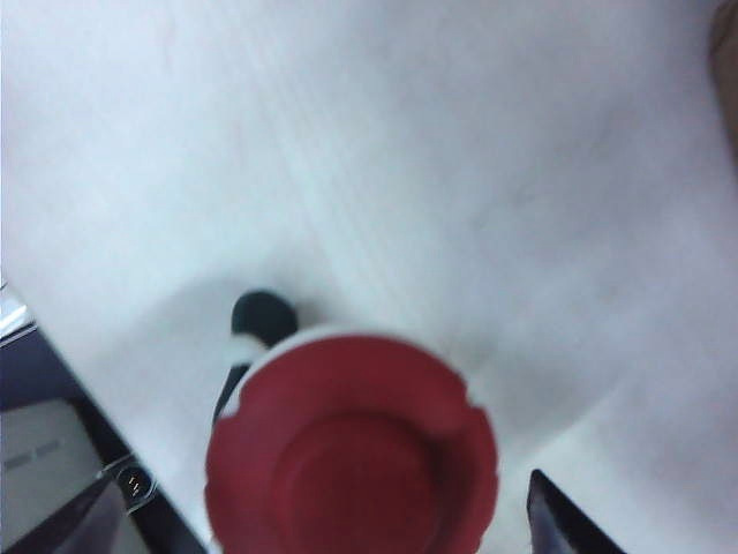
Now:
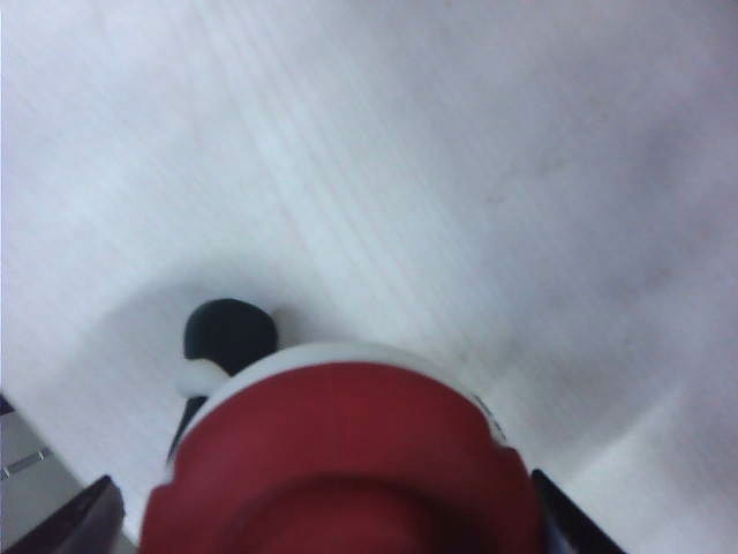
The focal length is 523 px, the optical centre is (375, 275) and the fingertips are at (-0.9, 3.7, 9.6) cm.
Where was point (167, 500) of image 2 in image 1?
[231, 427]
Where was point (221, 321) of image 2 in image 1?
[260, 305]
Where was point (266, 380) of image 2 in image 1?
[306, 345]
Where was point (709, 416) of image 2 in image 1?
[645, 409]
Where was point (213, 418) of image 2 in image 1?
[267, 370]
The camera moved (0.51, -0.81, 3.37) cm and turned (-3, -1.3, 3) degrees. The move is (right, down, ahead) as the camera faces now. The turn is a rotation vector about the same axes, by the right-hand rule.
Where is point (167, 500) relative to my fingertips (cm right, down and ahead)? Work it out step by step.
Same point in image 1: (231, 427)
Lens distortion: small
Without the rotation = (231, 427) rotated by (3, 1.3, -3) degrees = (253, 404)
Parallax in y = 404 - 500 = -96 px
Pixels from centre = 404 - 275 = 129 px
Depth = (focal length × move down - pixels from centre × move ahead) / parallax = (523 × (-0.81) - 129 × 3.37) / (-96) = (-423.63 - 434.73) / (-96) = -858.36 / (-96) = 8.9 cm
Right of the camera = (x - centre x) × depth / focal length = (167 - 375) × 8.9 / 523 = -3.5 cm
Down from the camera = (y - centre y) × depth / focal length = (500 - 275) × 8.9 / 523 = 3.8 cm
From the fingertips = (right, down, depth) - fingertips = (-3.5, 3.8, 8.9) - (-0.9, 3.7, 9.6) = (-2.6, 0.1, -0.7) cm
Would the fingertips close on that exact spot? maybe
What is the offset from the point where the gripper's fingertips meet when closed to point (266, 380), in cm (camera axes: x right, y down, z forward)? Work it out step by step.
Same point in image 1: (306, 345)
Lens distortion: small
Without the rotation = (306, 345) rotated by (3, 1.3, -3) degrees = (321, 320)
Parallax in y = 320 - 380 = -60 px
Pixels from centre = 320 - 275 = 45 px
Depth = (focal length × move down - pixels from centre × move ahead) / parallax = (523 × (-0.81) - 45 × 3.37) / (-60) = (-423.63 - 151.65) / (-60) = -575.28 / (-60) = 9.6 cm
Right of the camera = (x - centre x) × depth / focal length = (266 - 375) × 9.6 / 523 = -2.0 cm
Down from the camera = (y - centre y) × depth / focal length = (380 - 275) × 9.6 / 523 = 1.9 cm
From the fingertips = (right, down, depth) - fingertips = (-2.0, 1.9, 9.6) - (-0.9, 3.7, 9.6) = (-1.1, -1.8, 0.0) cm
Would the fingertips close on that exact spot? maybe
